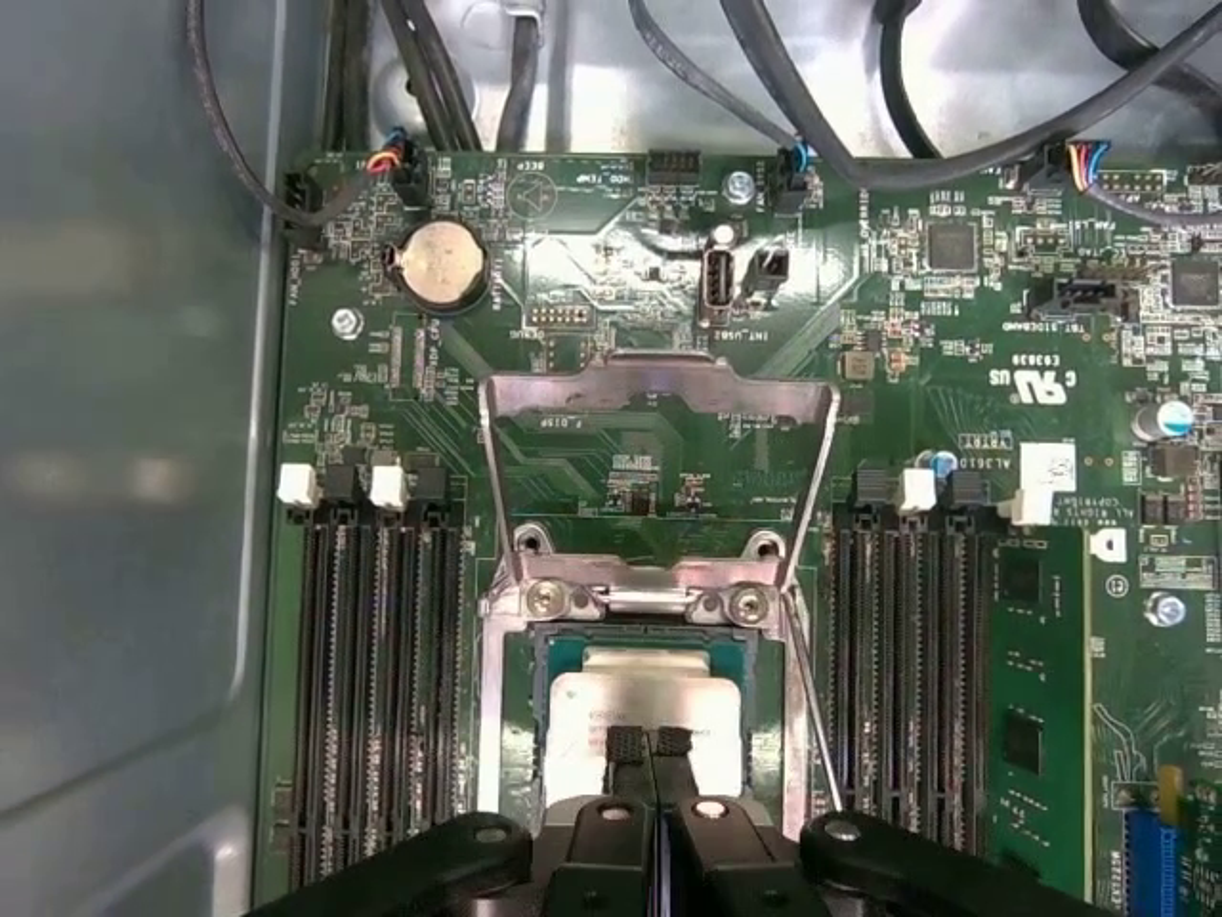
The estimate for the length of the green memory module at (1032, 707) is 2.6 in.
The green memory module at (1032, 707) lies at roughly 6.1 in from the camera.
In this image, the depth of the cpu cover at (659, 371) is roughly 6.9 in.
